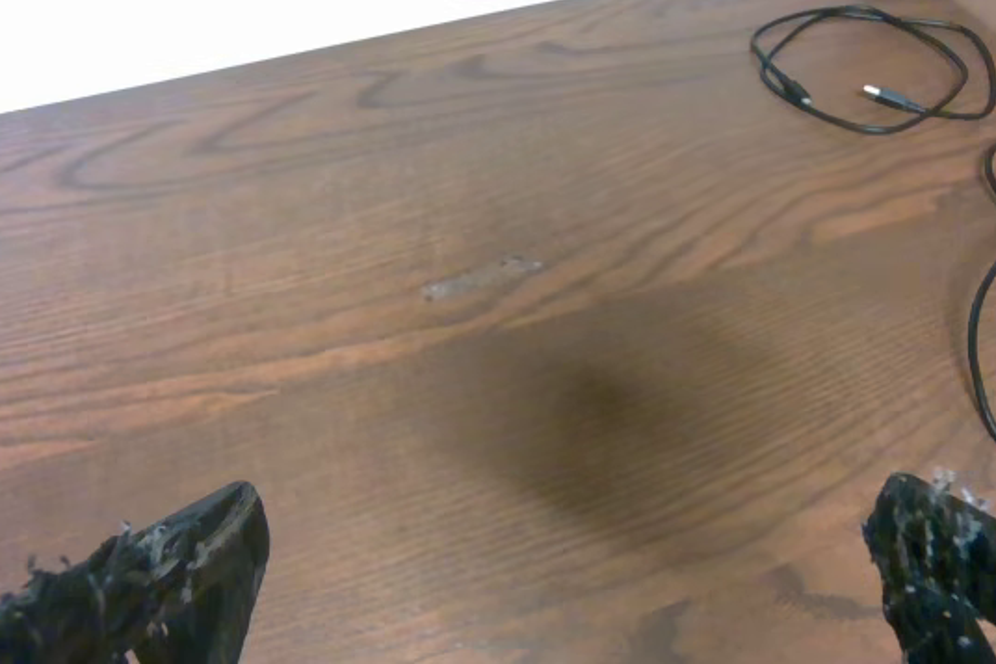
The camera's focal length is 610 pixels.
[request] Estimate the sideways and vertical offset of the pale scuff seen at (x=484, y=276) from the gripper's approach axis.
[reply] 5.2 cm left; 6.8 cm down
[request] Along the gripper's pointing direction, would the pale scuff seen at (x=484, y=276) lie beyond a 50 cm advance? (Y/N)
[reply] N
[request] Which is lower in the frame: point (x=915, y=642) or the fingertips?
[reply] point (x=915, y=642)
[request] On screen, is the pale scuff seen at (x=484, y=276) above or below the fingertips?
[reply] above
